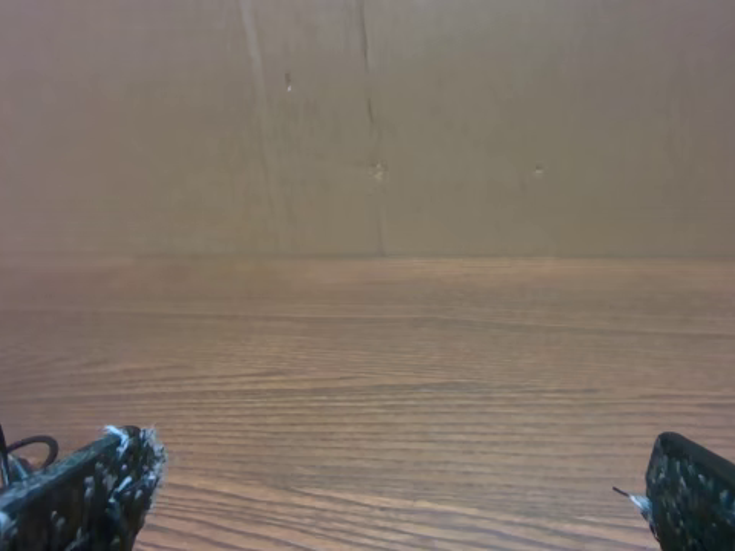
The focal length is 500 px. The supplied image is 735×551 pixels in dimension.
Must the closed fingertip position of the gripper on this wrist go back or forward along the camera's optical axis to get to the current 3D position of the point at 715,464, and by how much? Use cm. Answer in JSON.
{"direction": "back", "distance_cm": 2.2}

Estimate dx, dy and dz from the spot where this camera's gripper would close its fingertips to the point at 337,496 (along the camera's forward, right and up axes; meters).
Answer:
(0.221, -0.026, -0.105)

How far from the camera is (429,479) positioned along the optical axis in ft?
1.04

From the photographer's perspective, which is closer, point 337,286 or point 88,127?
point 337,286

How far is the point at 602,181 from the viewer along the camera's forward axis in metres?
0.54

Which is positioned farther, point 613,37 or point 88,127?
point 88,127

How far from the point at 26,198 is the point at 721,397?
0.91m

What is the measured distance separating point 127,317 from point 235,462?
0.30m

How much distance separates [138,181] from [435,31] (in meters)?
0.45

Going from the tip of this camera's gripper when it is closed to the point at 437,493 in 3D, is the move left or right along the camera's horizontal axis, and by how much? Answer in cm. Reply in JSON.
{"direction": "right", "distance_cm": 3.6}

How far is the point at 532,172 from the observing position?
562mm

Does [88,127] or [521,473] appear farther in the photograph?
[88,127]

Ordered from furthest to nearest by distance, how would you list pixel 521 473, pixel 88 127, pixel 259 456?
pixel 88 127, pixel 259 456, pixel 521 473

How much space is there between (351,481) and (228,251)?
0.47m

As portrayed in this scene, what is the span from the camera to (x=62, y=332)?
1.861ft

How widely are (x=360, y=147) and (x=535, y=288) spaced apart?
0.27 meters

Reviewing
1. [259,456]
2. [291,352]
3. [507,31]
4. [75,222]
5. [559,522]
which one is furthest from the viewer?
[75,222]

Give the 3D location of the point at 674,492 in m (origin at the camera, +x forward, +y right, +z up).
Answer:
(0.082, 0.053, -0.038)

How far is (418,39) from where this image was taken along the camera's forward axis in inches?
21.20

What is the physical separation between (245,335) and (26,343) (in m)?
0.24

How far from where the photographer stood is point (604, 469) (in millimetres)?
303

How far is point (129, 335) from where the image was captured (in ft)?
1.78

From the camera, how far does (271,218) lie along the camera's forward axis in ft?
2.24

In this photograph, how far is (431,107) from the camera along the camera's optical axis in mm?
565

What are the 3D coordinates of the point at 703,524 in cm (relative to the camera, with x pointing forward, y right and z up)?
(7.5, 5.4, -4.0)

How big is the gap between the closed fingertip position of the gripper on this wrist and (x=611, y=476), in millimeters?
264

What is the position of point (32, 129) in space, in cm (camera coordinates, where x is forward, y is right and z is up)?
(72.7, -46.3, 20.4)
